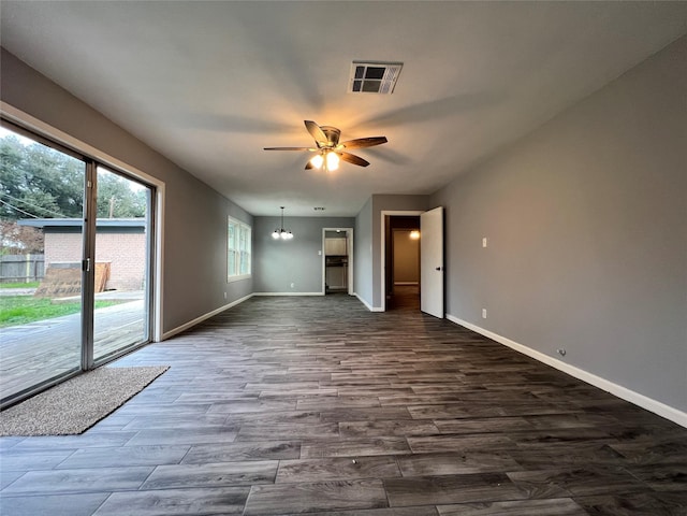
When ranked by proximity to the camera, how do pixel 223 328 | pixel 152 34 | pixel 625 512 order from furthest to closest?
pixel 223 328, pixel 152 34, pixel 625 512

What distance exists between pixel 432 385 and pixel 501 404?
520mm

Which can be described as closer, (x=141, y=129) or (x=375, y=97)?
(x=375, y=97)

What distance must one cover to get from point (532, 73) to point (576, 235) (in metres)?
1.43

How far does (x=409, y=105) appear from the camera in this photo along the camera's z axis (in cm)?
250

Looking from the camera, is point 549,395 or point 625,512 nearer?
point 625,512

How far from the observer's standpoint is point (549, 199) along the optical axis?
2.82 meters

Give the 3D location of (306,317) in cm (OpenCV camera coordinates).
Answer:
(-70, 112, 526)

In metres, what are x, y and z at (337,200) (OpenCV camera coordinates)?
(-0.13, -1.31, 6.38)

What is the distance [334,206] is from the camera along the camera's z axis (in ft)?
23.5

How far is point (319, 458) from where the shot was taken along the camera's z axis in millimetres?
1483

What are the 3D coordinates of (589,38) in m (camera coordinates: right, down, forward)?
(1.55, -1.38, 1.76)

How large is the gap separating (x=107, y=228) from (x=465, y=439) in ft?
11.9

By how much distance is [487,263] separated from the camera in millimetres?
3857

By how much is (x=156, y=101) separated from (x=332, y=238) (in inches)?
312

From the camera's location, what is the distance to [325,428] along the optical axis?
1748mm

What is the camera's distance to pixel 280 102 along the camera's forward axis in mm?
2453

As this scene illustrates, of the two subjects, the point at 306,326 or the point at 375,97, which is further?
the point at 306,326

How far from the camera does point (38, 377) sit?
2275 millimetres

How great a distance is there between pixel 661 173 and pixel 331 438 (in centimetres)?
276

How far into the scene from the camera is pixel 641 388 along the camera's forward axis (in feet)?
6.59

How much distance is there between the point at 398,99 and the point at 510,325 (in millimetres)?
2841

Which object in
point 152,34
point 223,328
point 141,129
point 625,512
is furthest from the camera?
point 223,328
